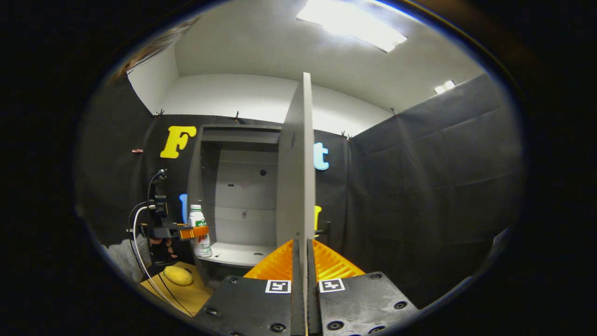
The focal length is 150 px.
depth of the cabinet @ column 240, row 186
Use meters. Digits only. 0.691
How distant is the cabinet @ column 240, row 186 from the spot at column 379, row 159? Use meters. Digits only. 0.899
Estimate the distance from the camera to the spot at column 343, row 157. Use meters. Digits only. 1.213
